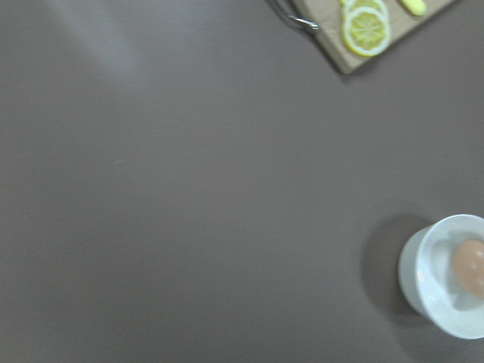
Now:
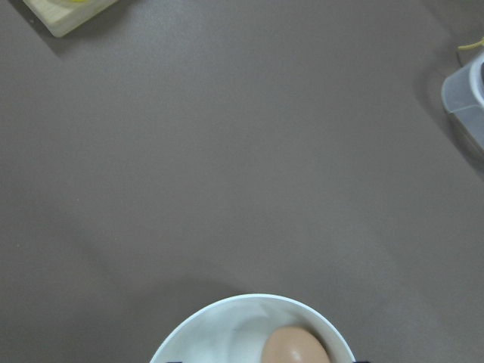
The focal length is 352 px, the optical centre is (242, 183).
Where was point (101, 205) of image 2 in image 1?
[369, 167]
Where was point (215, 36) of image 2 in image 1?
[421, 80]
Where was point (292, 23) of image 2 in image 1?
[460, 75]
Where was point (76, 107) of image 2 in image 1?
[355, 113]
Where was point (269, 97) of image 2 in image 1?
[450, 116]
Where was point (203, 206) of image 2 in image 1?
[419, 174]
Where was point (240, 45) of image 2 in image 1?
[434, 86]
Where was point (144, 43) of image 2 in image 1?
[386, 81]
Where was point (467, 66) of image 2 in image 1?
out of view
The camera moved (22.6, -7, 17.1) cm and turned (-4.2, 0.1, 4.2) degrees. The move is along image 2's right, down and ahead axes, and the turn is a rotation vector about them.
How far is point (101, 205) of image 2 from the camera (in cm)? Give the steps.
Match in image 1: (369, 167)
Lens distortion: small
Without the rotation = (369, 167) rotated by (4.2, -0.1, -4.2) degrees = (367, 132)
Shift in x = 367 - 101 = 266 px
Pixels from centre = 367 - 242 = 125 px
Depth = (focal length * move right - pixels from centre * move ahead) / shift = (352 * 22.6 - 125 * 17.1) / 266 = (7955.2 - 2137.5) / 266 = 5817.7 / 266 = 21.9 cm
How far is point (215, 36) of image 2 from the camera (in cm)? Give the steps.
Match in image 1: (421, 80)
Lens distortion: small
Without the rotation = (421, 80) rotated by (4.2, -0.1, -4.2) degrees = (416, 38)
Shift in x = 416 - 215 = 201 px
Pixels from centre = 416 - 242 = 174 px
Depth = (focal length * move right - pixels from centre * move ahead) / shift = (352 * 22.6 - 174 * 17.1) / 201 = (7955.2 - 2975.4) / 201 = 4979.8 / 201 = 24.8 cm
